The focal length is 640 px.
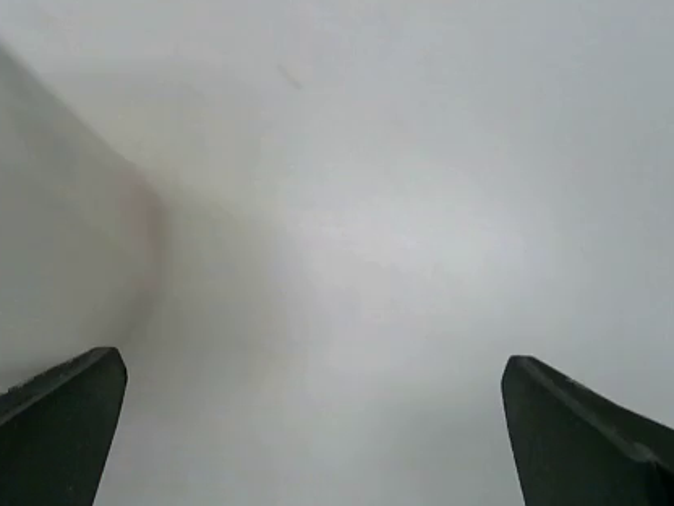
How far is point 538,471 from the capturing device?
12.2 centimetres

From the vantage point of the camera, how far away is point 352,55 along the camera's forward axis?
454 millimetres

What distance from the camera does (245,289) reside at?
1.402 ft

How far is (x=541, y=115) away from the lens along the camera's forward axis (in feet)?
1.358

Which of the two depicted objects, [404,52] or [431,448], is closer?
[431,448]

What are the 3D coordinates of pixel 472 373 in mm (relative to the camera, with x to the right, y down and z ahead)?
(82, 74, 382)

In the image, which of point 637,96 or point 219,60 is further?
point 219,60

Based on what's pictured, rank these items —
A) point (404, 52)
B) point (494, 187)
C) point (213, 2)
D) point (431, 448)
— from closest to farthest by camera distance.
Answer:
point (431, 448)
point (494, 187)
point (404, 52)
point (213, 2)

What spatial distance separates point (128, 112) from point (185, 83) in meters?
0.049

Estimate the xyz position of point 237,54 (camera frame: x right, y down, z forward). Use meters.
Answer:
(-0.073, -0.145, 0.476)

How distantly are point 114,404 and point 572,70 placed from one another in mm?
373

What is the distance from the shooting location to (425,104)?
17.05 inches

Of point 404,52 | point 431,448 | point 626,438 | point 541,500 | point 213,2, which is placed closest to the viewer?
point 626,438

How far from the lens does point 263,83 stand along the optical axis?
465 millimetres

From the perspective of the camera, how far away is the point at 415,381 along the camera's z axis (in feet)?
1.274

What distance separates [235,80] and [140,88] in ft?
0.252

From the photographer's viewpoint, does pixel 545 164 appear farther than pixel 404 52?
No

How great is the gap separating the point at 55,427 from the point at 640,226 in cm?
36.1

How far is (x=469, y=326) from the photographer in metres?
0.390

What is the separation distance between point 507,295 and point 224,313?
185 mm

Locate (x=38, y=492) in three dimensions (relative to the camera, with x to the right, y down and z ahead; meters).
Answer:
(-0.052, 0.041, 0.106)

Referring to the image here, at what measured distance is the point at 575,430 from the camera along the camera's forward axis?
0.103 metres

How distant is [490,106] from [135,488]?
1.128 ft
